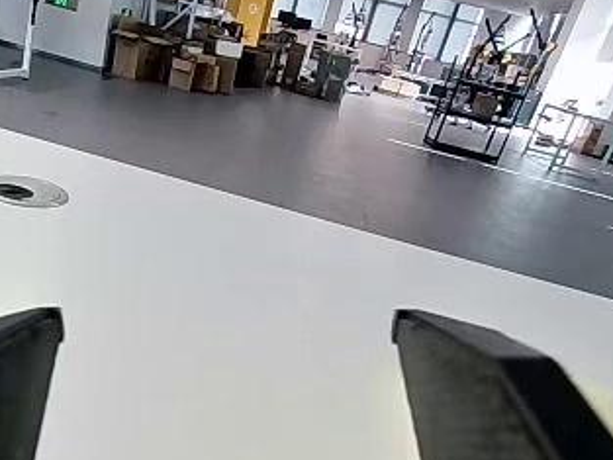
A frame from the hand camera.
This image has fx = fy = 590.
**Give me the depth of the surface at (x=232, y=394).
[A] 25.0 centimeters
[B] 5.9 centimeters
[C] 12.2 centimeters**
A

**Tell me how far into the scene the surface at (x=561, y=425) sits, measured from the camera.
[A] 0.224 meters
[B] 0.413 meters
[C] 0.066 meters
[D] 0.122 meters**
C

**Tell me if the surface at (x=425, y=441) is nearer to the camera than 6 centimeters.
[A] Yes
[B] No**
B

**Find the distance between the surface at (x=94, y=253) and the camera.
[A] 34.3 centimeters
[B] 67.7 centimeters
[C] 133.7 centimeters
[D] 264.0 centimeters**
A

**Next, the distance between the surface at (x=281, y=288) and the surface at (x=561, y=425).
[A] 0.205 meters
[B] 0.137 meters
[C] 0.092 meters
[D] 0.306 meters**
D

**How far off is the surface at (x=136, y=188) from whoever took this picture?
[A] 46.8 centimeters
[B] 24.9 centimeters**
A

